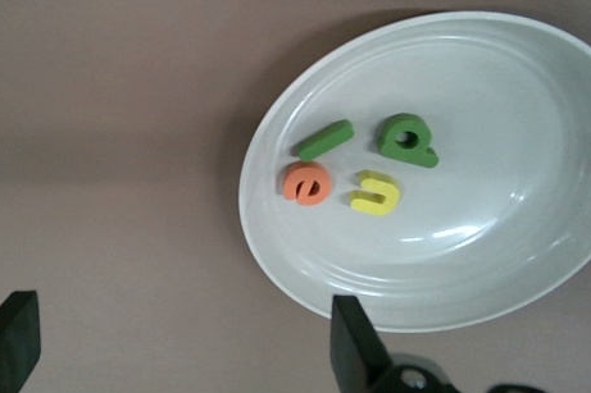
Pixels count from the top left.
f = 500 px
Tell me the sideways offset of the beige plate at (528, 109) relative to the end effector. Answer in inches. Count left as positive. -6.6
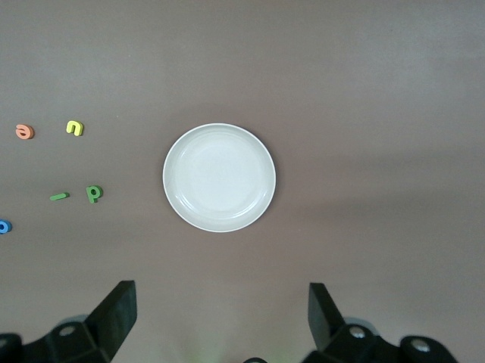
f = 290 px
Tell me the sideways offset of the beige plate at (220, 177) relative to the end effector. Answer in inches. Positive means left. +1.2
